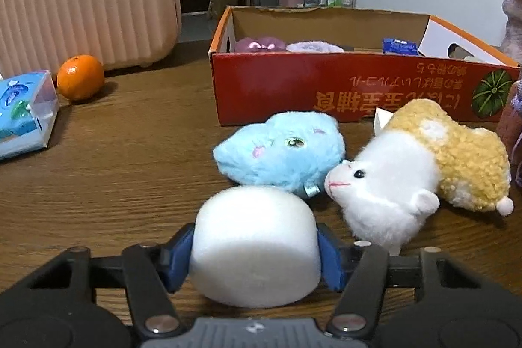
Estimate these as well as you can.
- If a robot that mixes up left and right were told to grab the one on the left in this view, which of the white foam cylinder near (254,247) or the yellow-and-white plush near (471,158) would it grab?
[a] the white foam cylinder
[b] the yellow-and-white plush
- b
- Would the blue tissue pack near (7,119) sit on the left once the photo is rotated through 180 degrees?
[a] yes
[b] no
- b
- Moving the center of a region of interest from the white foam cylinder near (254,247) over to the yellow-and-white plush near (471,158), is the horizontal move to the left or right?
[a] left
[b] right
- b
